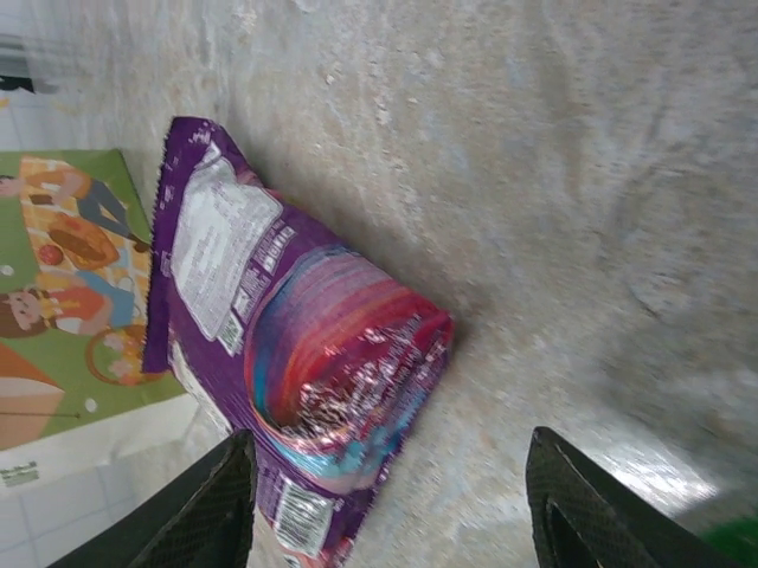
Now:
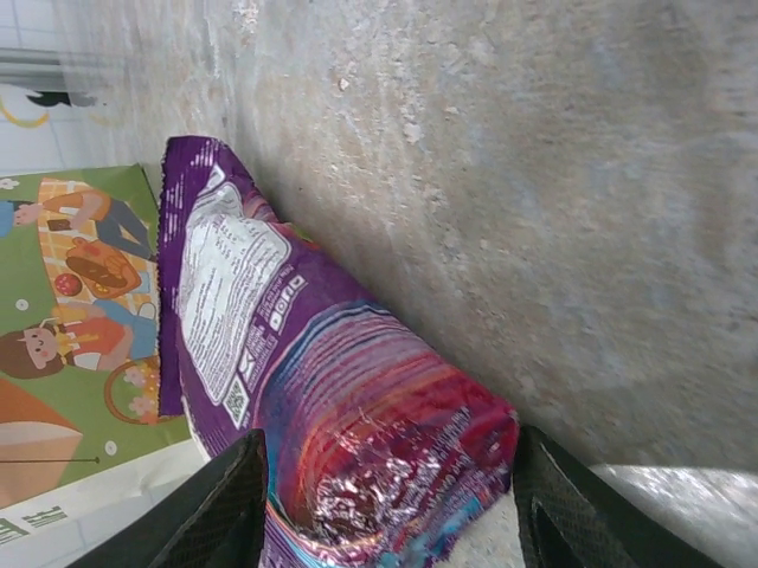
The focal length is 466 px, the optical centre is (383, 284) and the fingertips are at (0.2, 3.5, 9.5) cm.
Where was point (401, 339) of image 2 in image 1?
[370, 270]
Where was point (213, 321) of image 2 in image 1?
[209, 271]
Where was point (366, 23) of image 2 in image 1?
[350, 33]
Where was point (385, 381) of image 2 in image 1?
[358, 300]
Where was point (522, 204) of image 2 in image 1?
[460, 167]
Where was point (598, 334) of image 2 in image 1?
[508, 255]
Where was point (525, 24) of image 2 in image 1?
[463, 42]
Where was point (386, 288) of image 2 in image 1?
[357, 241]
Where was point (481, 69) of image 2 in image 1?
[434, 71]
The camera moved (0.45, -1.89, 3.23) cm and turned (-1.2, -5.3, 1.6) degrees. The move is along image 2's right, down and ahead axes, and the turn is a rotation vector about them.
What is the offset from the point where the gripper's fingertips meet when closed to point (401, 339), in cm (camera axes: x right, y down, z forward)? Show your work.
Same point in image 1: (370, 270)
Lens distortion: small
With the camera's turn undone = (370, 270) rotated by (1.2, 5.3, -1.6) degrees = (413, 260)
Disparity in y = 260 - 339 = -79 px
Pixels from centre = 260 - 284 = -24 px
Depth = (focal length * move down - pixels from centre * move ahead) / disparity = (466 * (-1.89) - (-24) * 3.23) / (-79) = (-880.74 - (-77.52)) / (-79) = -803.22 / (-79) = 10.2 cm
Right of the camera = (x - centre x) * depth / focal length = (401 - 383) * 10.2 / 466 = 0.4 cm
Down from the camera = (y - centre y) * depth / focal length = (339 - 284) * 10.2 / 466 = 1.2 cm
From the fingertips = (right, down, depth) - fingertips = (0.4, 1.2, 10.2) - (0.2, 3.5, 9.5) = (0.2, -2.3, 0.7) cm
Between the fingers? no
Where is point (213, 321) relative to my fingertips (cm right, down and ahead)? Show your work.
Same point in image 1: (209, 271)
Lens distortion: small
With the camera's turn undone = (209, 271) rotated by (1.2, 5.3, -1.6) degrees = (256, 266)
Disparity in y = 266 - 321 = -55 px
Pixels from centre = 266 - 284 = -18 px
Depth = (focal length * move down - pixels from centre * move ahead) / disparity = (466 * (-1.89) - (-18) * 3.23) / (-55) = (-880.74 - (-58.14)) / (-55) = -822.6 / (-55) = 15.0 cm
Right of the camera = (x - centre x) * depth / focal length = (213 - 383) * 15.0 / 466 = -5.5 cm
Down from the camera = (y - centre y) * depth / focal length = (321 - 284) * 15.0 / 466 = 1.2 cm
From the fingertips = (right, down, depth) - fingertips = (-5.5, 1.2, 15.0) - (0.2, 3.5, 9.5) = (-5.7, -2.3, 5.5) cm
Between the fingers? no
